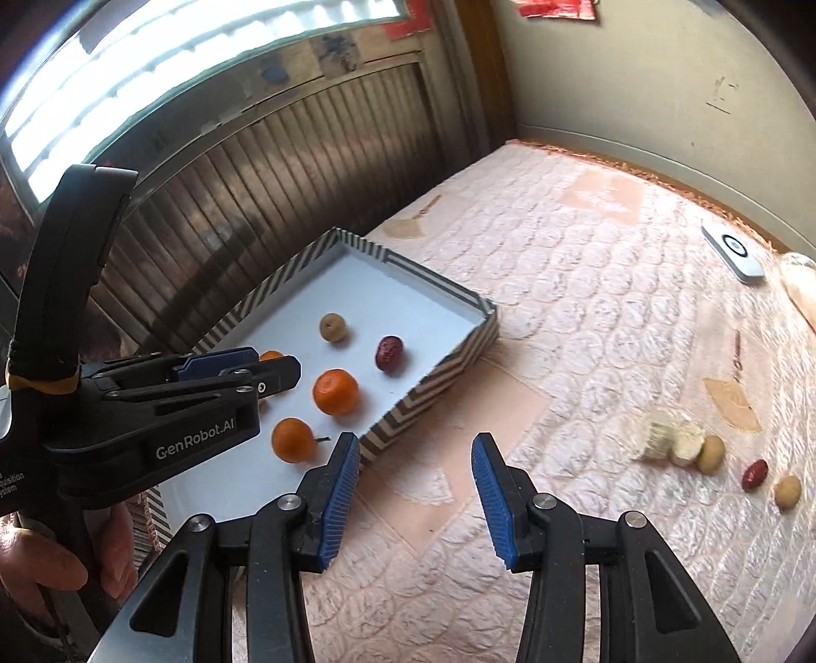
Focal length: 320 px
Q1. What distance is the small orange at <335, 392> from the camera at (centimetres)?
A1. About 21.3 cm.

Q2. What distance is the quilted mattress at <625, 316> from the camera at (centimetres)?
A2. About 21.5 cm.

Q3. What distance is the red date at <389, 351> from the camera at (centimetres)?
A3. About 23.0 cm.

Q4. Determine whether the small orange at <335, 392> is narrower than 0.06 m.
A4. Yes

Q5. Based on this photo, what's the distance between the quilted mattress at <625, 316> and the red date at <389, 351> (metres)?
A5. That's roughly 0.196 m.

